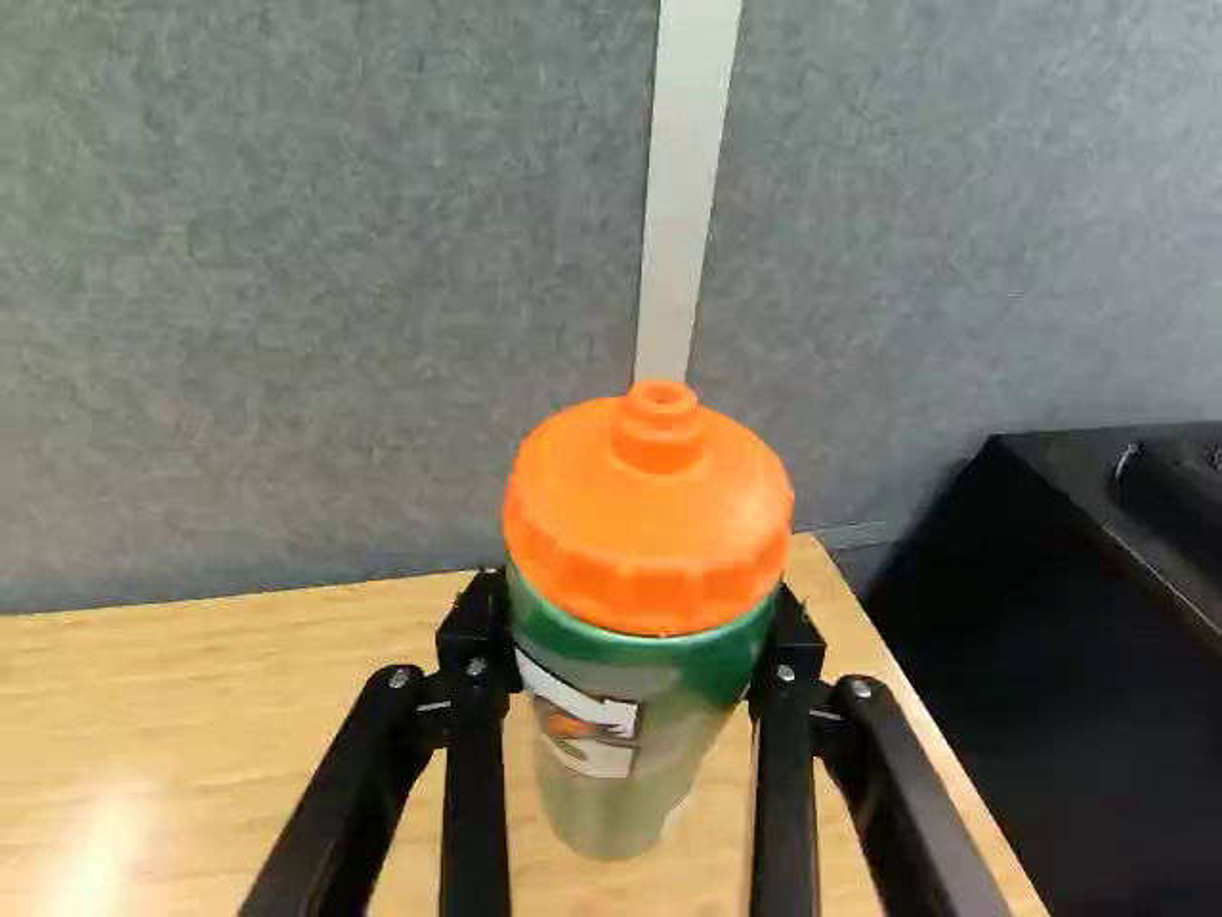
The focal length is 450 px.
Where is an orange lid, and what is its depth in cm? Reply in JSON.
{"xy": [646, 505], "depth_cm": 8.9}
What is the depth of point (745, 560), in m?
0.088
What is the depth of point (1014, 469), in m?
0.428
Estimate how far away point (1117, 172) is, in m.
0.312
